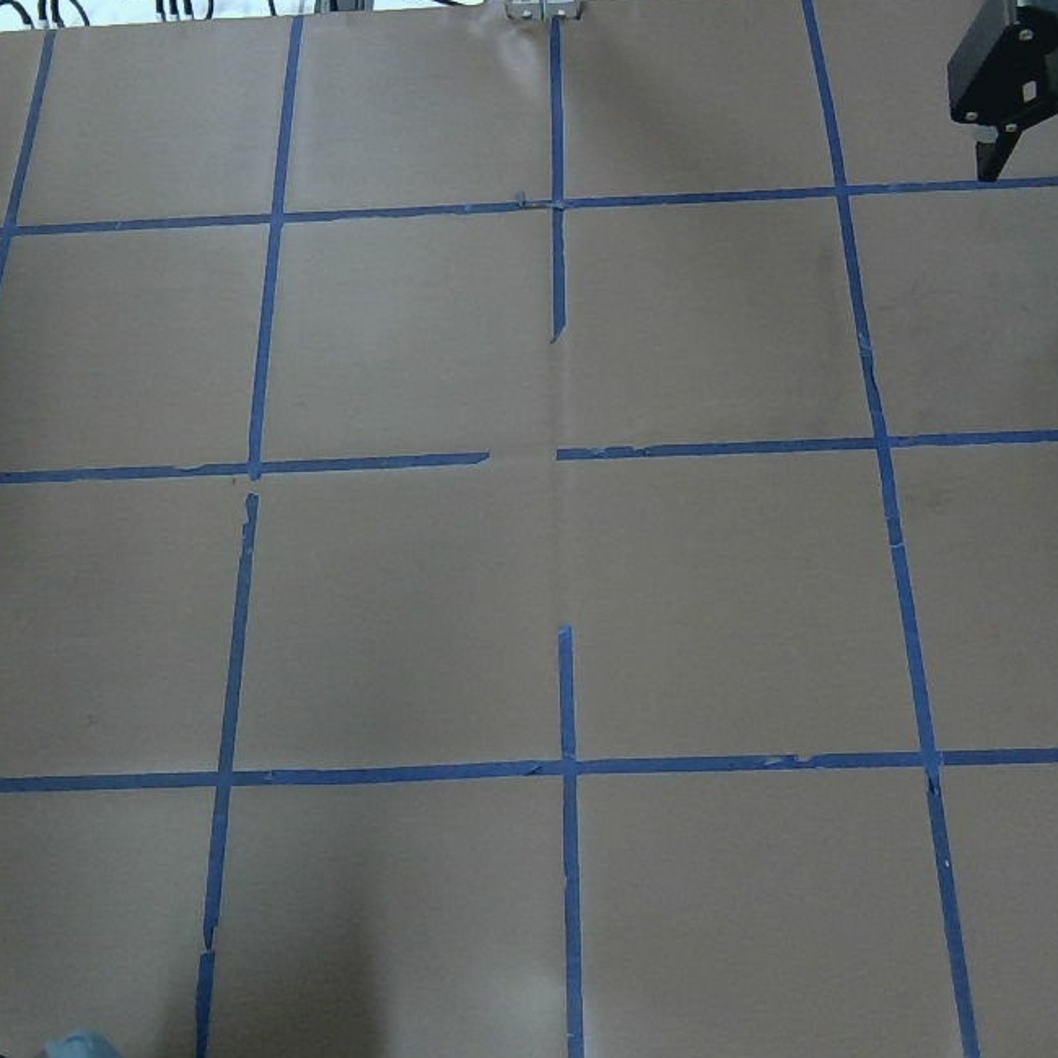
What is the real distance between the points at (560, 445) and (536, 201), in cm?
23.7
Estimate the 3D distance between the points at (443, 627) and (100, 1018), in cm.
33.6
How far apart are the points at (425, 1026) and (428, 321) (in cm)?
52.5
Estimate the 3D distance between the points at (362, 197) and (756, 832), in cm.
61.3
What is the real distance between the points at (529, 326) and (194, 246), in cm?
30.7
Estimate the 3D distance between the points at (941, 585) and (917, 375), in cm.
17.4
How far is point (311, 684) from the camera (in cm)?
82.3
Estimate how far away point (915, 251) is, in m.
0.94
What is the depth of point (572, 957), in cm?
73.4
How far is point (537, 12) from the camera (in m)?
1.05
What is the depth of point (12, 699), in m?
0.83
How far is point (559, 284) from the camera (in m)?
0.95
